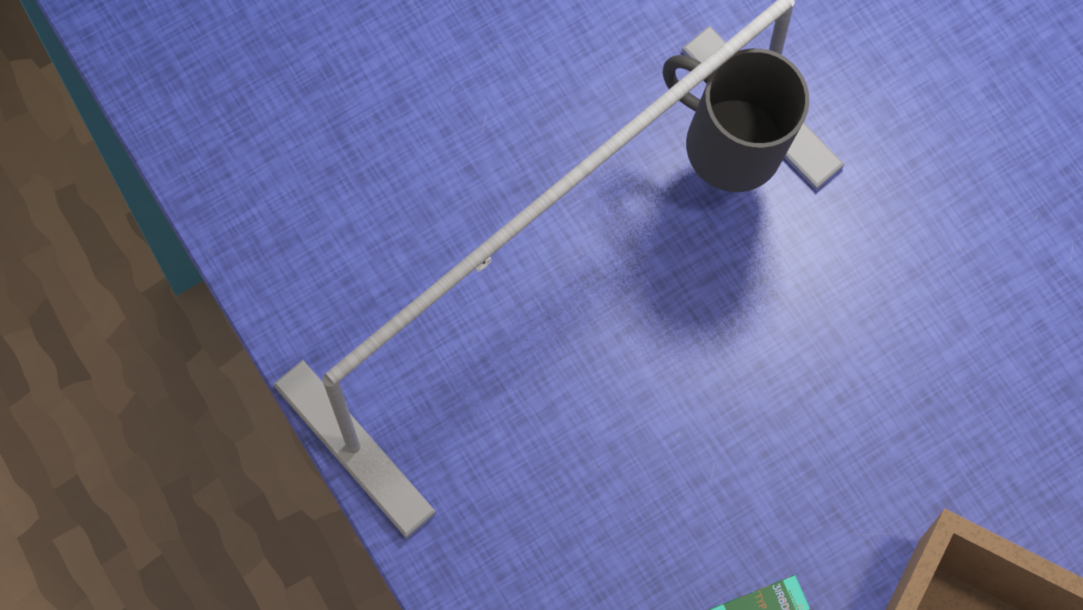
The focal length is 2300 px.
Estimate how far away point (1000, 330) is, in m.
1.809
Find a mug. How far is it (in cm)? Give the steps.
Position in the image: (748, 111)
Edges: (709, 75), (781, 162)
Span in the image = sqrt((781 - 709)^2 + (162 - 75)^2) = 113 px
Real span ≈ 8.3 cm
Depth = focal length * real span / span in the image = 2300 * 8.3 / 113 = 168.9 cm
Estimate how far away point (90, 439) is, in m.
2.679
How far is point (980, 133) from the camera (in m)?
1.857
